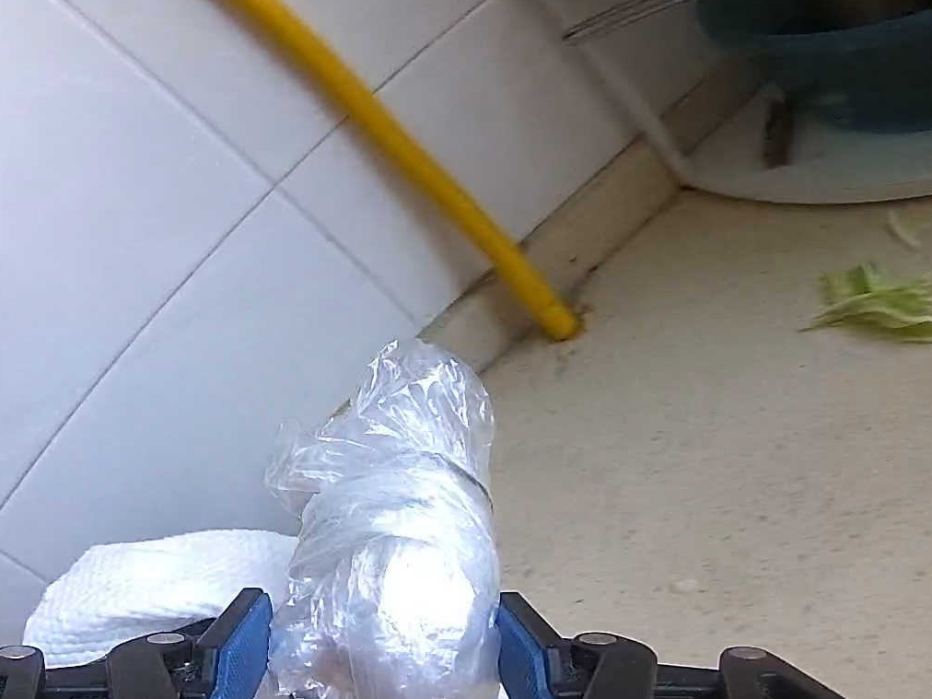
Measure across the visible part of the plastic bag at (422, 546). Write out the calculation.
Physical size ~ 4.0 cm
Edges: (298, 548), (495, 545)
Size in pixels = sqrt((495 - 298)**2 + (548 - 545)**2) = 197 px
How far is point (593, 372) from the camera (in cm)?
34.6
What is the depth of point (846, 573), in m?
0.197
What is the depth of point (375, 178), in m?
0.348
